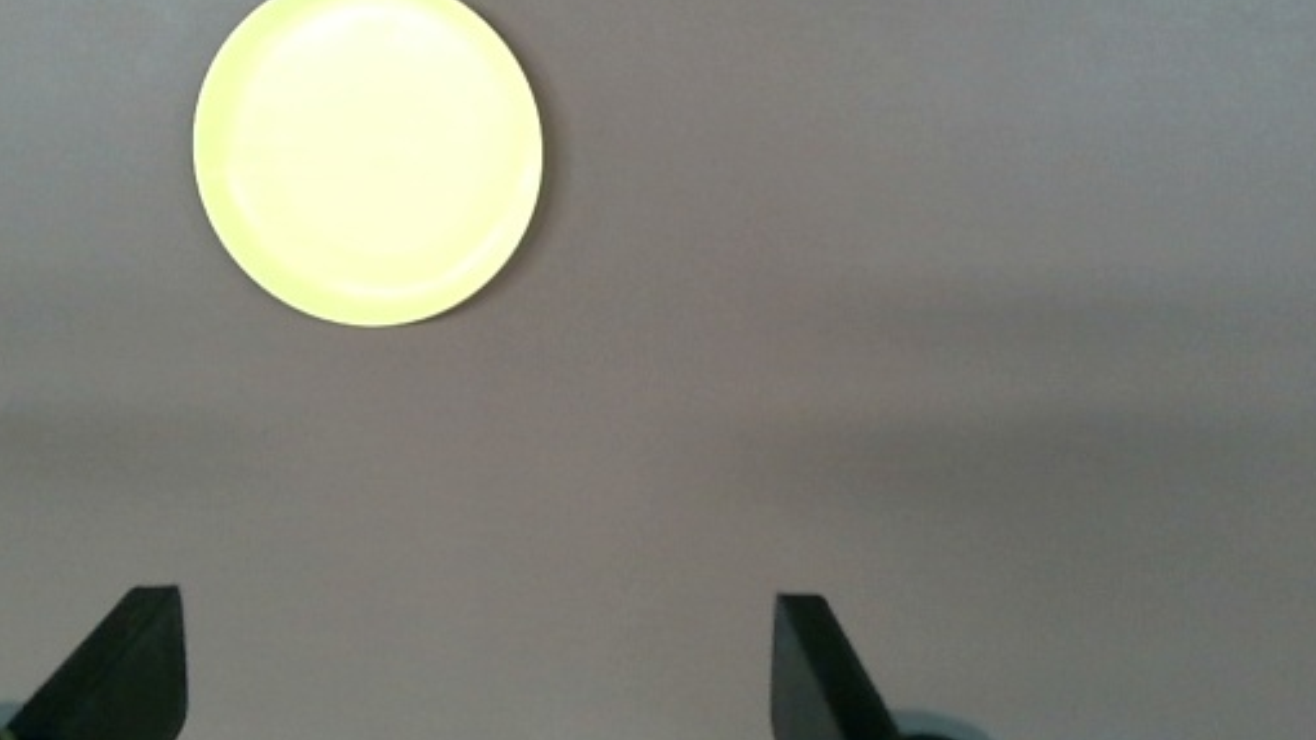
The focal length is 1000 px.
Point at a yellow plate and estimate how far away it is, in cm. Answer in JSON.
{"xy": [370, 137], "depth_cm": 53.5}
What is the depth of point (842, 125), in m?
0.522
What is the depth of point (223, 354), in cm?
56.1
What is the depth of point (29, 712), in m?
0.115
